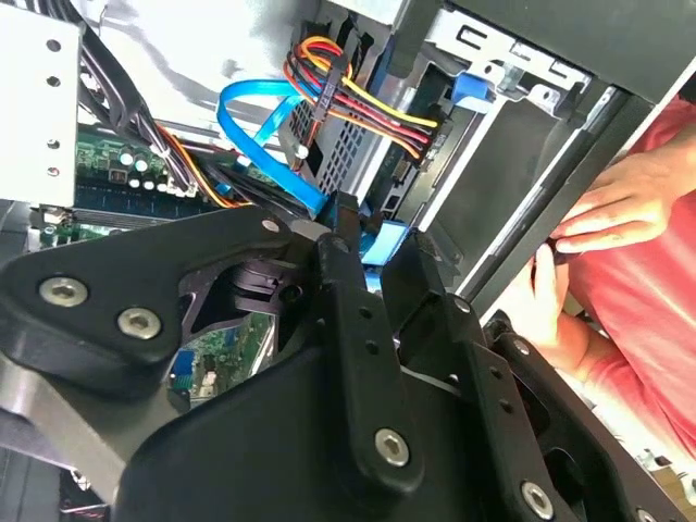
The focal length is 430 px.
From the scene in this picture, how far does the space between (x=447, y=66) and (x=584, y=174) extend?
0.089m

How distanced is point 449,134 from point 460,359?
0.125 meters

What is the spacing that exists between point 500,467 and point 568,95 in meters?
0.172

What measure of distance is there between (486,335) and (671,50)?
0.150 meters

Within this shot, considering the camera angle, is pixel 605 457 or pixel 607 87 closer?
pixel 605 457

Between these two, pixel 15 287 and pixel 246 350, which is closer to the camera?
pixel 15 287

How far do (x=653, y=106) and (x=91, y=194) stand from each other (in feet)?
1.049

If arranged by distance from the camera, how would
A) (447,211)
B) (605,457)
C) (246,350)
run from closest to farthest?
(605,457), (447,211), (246,350)

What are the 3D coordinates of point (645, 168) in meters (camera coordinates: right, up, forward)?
(0.316, 0.096, 0.451)

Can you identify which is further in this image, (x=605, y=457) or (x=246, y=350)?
(x=246, y=350)

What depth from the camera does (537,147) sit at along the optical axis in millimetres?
224

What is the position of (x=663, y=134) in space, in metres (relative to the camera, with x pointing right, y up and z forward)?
(0.400, 0.157, 0.536)

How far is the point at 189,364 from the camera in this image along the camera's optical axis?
0.442 m

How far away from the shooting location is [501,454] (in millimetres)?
70

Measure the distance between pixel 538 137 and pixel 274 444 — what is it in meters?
0.217

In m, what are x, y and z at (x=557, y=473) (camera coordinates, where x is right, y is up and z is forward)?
(0.045, -0.046, 0.091)

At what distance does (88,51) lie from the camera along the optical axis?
0.149 meters

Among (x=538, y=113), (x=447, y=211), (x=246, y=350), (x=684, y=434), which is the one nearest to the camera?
(x=538, y=113)

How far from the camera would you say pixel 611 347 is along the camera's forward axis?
0.713 metres

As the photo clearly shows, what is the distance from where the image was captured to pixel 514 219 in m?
0.223

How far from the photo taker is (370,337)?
82mm

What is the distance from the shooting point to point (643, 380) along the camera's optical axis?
0.676 metres

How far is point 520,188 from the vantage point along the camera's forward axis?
0.227 meters
